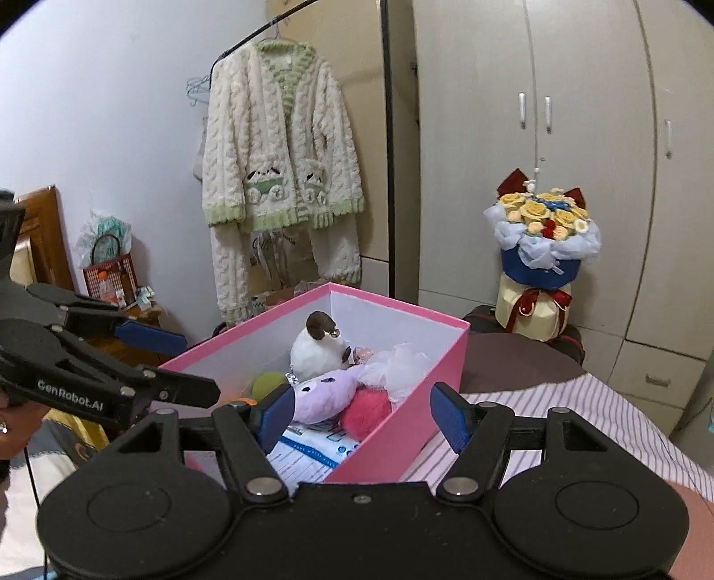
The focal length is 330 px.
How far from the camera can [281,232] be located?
144.2 centimetres

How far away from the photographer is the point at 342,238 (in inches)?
49.34

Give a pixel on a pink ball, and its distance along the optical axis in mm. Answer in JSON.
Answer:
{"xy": [366, 410], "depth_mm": 307}

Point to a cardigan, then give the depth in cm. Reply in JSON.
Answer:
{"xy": [280, 169], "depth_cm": 92.4}

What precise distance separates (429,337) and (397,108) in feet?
3.32

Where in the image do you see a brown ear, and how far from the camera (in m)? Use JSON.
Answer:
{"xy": [318, 324], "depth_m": 0.327}

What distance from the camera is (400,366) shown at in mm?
313

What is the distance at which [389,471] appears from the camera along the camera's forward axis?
0.855 ft

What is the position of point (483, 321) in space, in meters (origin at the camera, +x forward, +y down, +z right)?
(0.855, 0.012, 0.329)

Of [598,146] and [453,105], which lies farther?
[453,105]

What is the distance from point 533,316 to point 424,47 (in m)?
0.84

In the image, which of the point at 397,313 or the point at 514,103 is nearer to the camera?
the point at 397,313

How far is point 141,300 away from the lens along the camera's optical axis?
1053mm

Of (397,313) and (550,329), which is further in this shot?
(550,329)

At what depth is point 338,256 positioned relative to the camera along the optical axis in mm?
1281

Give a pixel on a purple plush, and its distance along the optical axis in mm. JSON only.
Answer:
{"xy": [323, 394], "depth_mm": 300}

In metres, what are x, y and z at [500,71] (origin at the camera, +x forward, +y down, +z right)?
(0.670, -0.674, 0.384)

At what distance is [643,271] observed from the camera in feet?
2.17

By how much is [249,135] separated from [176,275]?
2.752 feet

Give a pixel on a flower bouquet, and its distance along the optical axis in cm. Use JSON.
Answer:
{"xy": [541, 249], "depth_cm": 58.1}

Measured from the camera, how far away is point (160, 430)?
7.3cm

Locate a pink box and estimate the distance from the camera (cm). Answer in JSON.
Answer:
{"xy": [401, 441], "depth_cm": 26.3}

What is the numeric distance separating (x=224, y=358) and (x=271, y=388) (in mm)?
63
